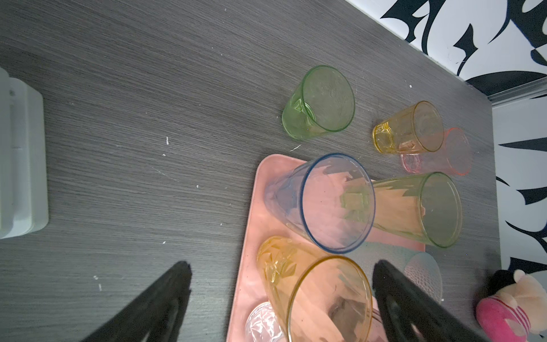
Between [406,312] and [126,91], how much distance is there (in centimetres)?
32.1

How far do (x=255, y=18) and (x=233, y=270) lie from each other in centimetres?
37.1

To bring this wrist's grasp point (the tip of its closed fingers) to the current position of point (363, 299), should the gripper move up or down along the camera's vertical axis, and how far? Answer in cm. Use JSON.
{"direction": "down", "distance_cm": 6.5}

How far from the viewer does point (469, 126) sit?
555 mm

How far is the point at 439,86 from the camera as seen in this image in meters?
0.516

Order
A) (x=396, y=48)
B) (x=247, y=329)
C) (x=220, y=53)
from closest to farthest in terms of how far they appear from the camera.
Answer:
(x=247, y=329) < (x=220, y=53) < (x=396, y=48)

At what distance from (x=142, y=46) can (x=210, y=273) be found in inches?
11.54

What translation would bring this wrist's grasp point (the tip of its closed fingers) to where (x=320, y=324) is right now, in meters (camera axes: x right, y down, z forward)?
(0.041, 0.099, 0.096)

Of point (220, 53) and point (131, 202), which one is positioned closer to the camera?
point (131, 202)

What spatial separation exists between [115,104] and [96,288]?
0.642ft

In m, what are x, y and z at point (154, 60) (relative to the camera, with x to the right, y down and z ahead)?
(-0.169, -0.128, 0.254)

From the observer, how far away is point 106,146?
0.737 ft

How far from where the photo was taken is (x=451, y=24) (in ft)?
1.521

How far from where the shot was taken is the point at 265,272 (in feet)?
0.707

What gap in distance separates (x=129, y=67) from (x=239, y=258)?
275mm

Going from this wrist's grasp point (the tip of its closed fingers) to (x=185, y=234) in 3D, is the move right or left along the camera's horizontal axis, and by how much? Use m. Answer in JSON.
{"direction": "left", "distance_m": 0.122}

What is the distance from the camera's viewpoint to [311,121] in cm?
23.6

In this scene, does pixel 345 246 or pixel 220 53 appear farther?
pixel 220 53

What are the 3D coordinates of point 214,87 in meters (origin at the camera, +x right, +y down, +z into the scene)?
(-0.098, -0.105, 0.281)

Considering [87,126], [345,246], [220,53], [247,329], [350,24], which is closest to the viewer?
[345,246]

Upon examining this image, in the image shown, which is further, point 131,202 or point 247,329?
point 247,329

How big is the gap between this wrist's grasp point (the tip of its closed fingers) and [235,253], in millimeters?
194

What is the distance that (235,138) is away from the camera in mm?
285

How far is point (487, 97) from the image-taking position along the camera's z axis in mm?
659

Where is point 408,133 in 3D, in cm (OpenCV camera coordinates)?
(21.5, -4.7, 32.2)

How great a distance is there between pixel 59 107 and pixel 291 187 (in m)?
0.270

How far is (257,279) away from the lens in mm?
270
